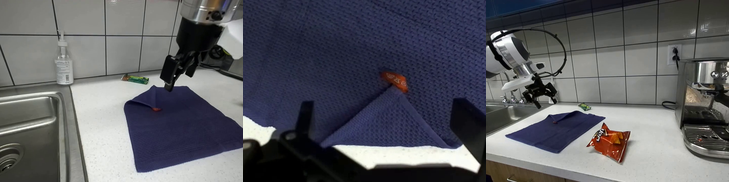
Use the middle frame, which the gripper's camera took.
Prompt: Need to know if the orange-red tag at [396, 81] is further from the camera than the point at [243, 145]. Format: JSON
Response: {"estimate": true}

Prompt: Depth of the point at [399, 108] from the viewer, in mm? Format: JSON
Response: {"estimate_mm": 300}

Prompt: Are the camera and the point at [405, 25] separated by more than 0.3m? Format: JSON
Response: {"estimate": false}

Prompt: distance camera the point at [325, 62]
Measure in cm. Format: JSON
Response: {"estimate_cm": 29.0}

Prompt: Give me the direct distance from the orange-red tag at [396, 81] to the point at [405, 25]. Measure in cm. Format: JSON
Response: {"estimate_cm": 6.3}

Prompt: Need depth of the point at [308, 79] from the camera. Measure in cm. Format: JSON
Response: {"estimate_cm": 30.7}

